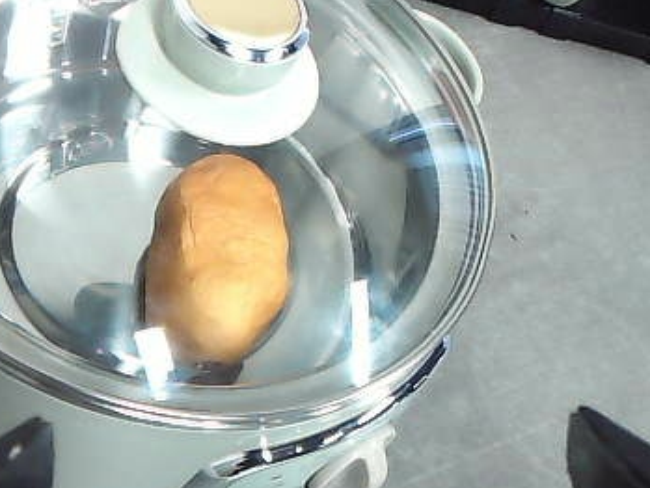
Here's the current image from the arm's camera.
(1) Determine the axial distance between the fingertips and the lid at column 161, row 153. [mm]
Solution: 312 millimetres.
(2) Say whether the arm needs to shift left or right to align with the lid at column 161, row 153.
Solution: Left.
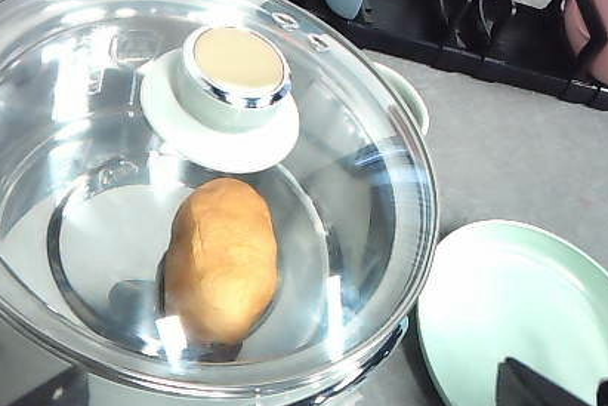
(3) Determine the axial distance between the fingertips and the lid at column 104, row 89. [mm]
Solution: 284 millimetres.
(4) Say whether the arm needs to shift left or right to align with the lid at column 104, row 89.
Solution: Left.
